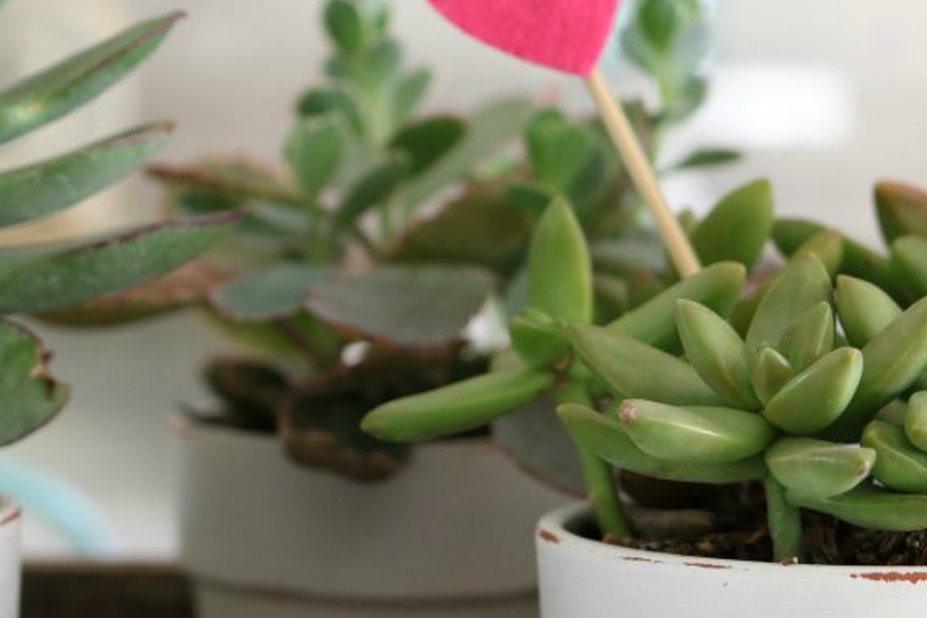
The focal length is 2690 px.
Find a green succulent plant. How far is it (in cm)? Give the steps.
Pixel: (394, 241)
Edge pixels: (210, 385), (689, 8)
Apparent size = sqrt((689 - 210)^2 + (385 - 8)^2) = 610 px
Actual size ≈ 13.2 cm
Distance = focal length * actual size / apparent size = 2690 * 13.2 / 610 = 58.2 cm
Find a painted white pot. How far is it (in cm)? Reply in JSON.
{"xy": [367, 604], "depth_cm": 54.1}
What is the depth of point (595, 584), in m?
0.41
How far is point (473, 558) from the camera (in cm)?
53.8
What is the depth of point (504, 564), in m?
0.54
